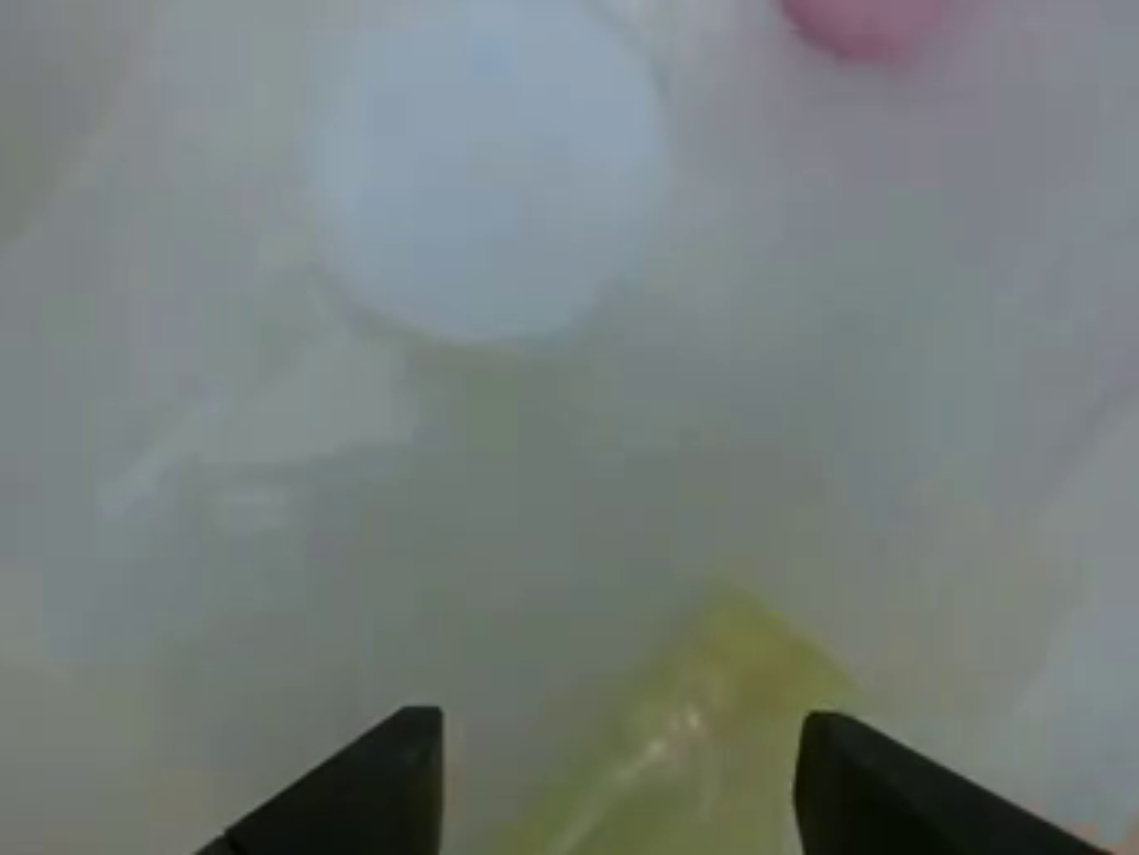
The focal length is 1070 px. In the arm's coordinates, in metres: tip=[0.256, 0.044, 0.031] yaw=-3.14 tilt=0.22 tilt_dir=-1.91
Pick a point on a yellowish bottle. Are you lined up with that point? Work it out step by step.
Yellowish bottle: at (648, 817)
Spot straight below the gripper: (582, 683)
Offset right in the picture ≈ 0.010 m
Offset up in the picture ≈ -0.020 m
Picture right, in the arm's axes = (cos(yaw), sin(yaw)) = (cos(-3.14), sin(-3.14)) = (-1.000, -0.002)
Picture up, in the arm's axes = (-sin(yaw), cos(yaw)) = (0.002, -1.000)
Move = offset right × picture right + offset up × picture up = 0.010 × (-1.000, -0.002) + (-0.020) × (0.002, -1.000) = (-0.010, 0.020) m
Target = tip + move = (0.256, 0.044) + (-0.010, 0.020) = (0.246, 0.064) m
Length of the move = √((-0.010)² + 0.020²) = 0.022 m
Lined up (within 0.02 m)? 0.022 ≥ 0.02, so no
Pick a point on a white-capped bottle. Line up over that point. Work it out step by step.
White-capped bottle: at (480, 150)
Spot straight below the gripper: (582, 683)
Offset right in the picture ≈ -0.014 m
Offset up in the picture ≈ 0.069 m
Picture right, in the arm's axes = (cos(yaw), sin(yaw)) = (cos(-3.14), sin(-3.14)) = (-1.000, -0.002)
Picture up, in the arm's axes = (-sin(yaw), cos(yaw)) = (0.002, -1.000)
Move = offset right × picture right + offset up × picture up = -0.014 × (-1.000, -0.002) + 0.069 × (0.002, -1.000) = (0.014, -0.069) m
Target = tip + move = (0.256, 0.044) + (0.014, -0.069) = (0.270, -0.025) m
Length of the move = √(0.014² + (-0.069)²) = 0.070 m
Already lined up (within 0.02 m)? 0.070 ≥ 0.02, so no
